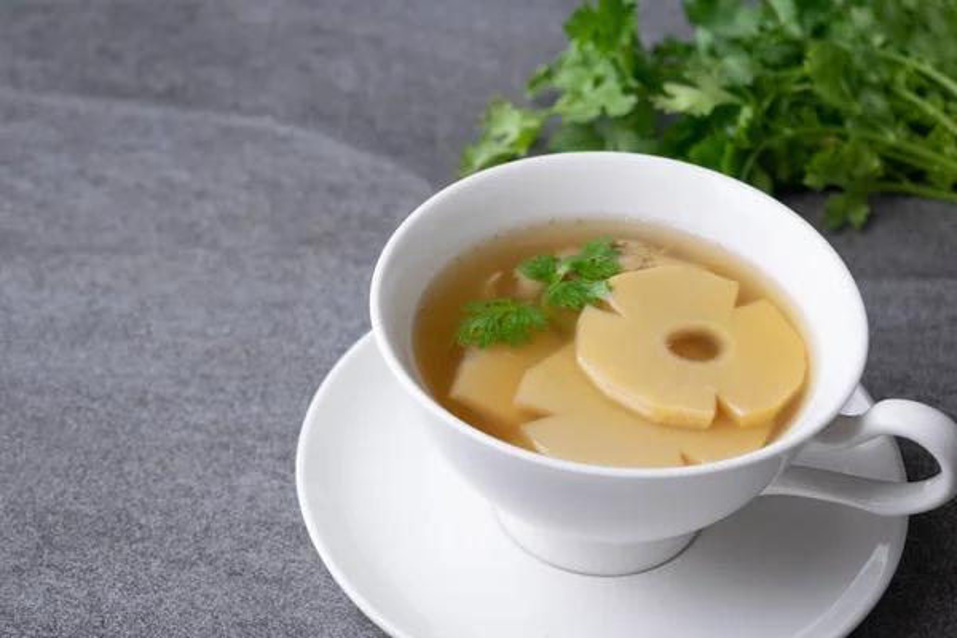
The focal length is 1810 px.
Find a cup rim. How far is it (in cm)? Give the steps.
Position in the image: (590, 468)
Opposite edges: (370, 300), (863, 367)
Size in pixels = sqrt((863 - 370)**2 + (367 - 300)**2) = 498 px
Actual size ~ 9.6 cm
Depth = focal length * actual size / size in pixels = 1810 * 9.6 / 498 = 34.9 cm
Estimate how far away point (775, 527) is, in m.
0.388
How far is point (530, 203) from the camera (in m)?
0.413
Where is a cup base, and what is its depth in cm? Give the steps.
Position in the image: (592, 551)
Opposite edges: (503, 528), (677, 555)
Size in pixels = sqrt((677 - 503)**2 + (555 - 528)**2) = 176 px
Actual size ~ 3.7 cm
Depth = focal length * actual size / size in pixels = 1810 * 3.7 / 176 = 38.1 cm
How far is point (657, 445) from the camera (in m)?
0.360
